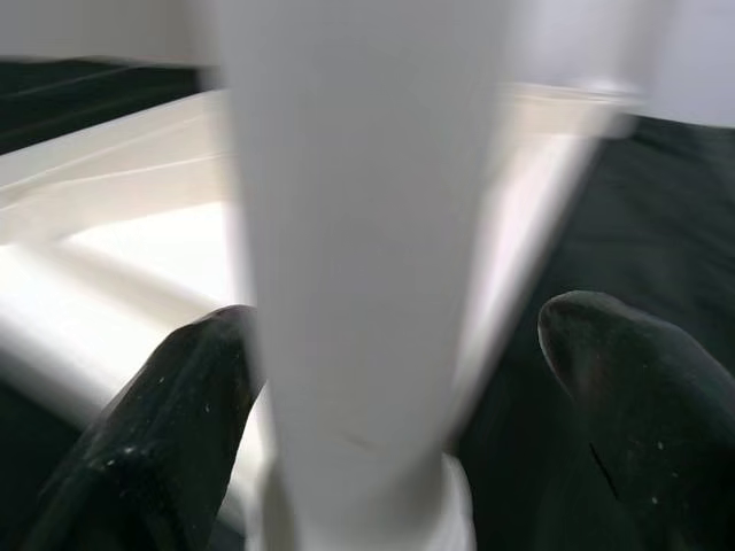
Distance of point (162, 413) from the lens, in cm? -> 6.2
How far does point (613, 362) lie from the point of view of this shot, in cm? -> 7.5
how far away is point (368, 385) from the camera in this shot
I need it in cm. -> 7.2
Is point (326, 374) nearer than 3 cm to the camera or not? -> no
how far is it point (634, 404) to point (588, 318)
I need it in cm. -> 1.8
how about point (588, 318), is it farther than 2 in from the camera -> yes
